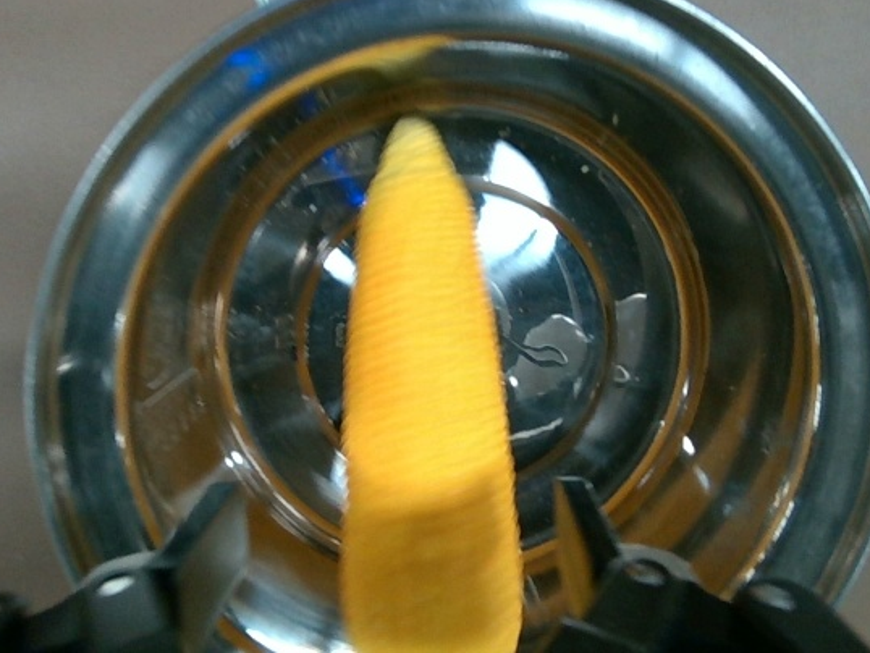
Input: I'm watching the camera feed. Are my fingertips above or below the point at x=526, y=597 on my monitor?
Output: above
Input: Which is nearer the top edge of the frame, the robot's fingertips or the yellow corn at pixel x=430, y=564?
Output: the robot's fingertips
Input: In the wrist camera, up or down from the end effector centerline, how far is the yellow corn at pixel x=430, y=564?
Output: down: 17 millimeters
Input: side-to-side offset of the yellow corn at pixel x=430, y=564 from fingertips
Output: right: 7 millimeters
